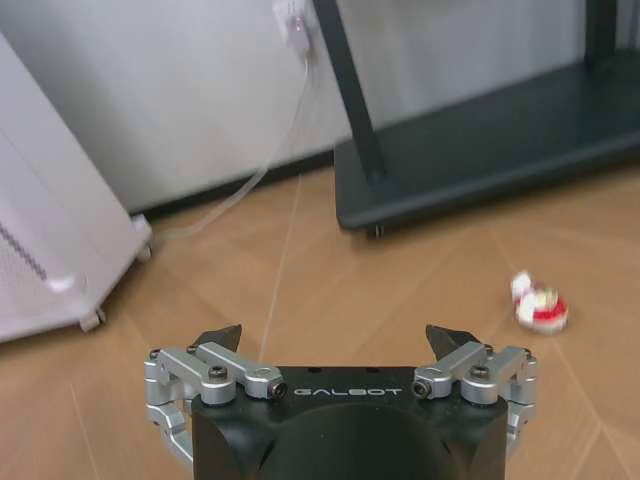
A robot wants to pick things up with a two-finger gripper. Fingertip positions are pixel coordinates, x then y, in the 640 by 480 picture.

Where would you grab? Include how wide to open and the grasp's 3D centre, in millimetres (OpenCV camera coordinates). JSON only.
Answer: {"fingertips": [[506, 293], [570, 328]], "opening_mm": 89, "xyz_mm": [277, 83, 487]}

